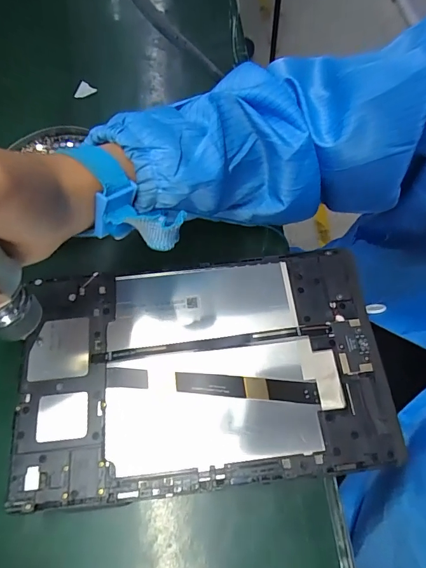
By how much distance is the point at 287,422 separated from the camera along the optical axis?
0.271m

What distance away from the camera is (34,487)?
25.4 centimetres

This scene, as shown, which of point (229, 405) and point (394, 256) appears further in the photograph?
point (394, 256)

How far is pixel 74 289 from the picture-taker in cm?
29.8

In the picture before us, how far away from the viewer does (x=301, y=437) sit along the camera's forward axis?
0.268 meters

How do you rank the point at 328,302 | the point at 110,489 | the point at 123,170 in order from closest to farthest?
the point at 123,170 < the point at 110,489 < the point at 328,302

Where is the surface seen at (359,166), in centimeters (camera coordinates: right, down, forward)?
(10.8, -8.7, 28.9)

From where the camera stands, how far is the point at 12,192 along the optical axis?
144 mm

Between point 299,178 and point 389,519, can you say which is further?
point 389,519

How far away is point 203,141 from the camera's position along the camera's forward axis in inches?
9.43

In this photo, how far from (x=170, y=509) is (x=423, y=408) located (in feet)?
0.643

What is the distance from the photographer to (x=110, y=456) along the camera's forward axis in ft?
0.859

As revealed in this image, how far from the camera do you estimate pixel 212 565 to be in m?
0.264

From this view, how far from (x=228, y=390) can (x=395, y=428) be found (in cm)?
11.0

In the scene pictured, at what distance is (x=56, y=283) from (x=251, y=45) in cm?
123.2

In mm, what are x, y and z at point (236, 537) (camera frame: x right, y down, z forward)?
(15, 161, 269)

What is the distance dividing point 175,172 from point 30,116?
571mm

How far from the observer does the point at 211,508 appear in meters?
0.274

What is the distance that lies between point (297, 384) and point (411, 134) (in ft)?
0.610

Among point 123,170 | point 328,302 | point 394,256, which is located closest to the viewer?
point 123,170

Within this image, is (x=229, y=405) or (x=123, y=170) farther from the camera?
(x=229, y=405)

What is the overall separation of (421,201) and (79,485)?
32.7 centimetres

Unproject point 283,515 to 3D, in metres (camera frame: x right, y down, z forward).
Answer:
(0.045, 0.148, 0.271)
